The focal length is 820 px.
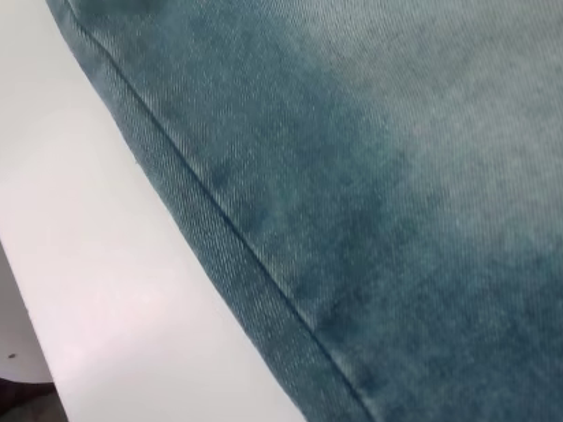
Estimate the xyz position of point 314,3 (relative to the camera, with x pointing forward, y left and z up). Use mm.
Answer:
(275, -11, 69)

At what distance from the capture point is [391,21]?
0.843ft

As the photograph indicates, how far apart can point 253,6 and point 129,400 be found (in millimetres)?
144

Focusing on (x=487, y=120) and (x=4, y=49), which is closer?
(x=487, y=120)

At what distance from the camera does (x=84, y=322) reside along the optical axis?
30.5cm

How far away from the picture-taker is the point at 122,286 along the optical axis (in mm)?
299

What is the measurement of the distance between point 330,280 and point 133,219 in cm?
9.2

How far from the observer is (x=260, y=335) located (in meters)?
0.254

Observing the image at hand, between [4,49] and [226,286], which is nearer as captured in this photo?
[226,286]

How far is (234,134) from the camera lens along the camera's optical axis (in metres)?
0.279

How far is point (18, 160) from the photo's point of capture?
34.7 cm

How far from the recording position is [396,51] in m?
0.254

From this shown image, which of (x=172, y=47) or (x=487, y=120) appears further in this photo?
(x=172, y=47)

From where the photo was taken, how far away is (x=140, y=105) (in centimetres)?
30.9

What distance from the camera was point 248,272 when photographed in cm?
26.2

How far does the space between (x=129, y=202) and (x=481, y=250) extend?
0.139 metres

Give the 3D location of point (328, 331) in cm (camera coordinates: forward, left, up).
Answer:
(24.2, -1.4, -3.5)

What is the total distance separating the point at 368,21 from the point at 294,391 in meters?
0.117

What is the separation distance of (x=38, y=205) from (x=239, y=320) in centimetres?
11.9

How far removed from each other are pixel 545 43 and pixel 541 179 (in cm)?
3.9

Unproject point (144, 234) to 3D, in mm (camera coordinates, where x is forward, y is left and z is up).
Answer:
(299, 50, -8)
